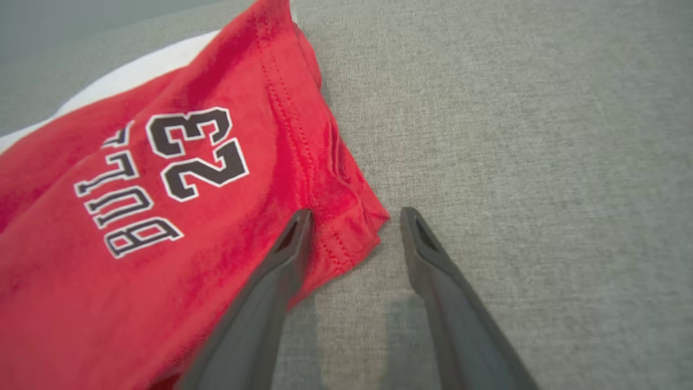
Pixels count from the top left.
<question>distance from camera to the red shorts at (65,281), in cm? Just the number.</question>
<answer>9</answer>
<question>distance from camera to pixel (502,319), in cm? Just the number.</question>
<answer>8</answer>
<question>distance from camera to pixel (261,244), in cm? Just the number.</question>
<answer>10</answer>
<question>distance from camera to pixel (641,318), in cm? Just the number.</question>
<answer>8</answer>
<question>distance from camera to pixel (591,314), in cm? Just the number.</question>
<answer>8</answer>
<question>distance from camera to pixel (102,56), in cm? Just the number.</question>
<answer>20</answer>
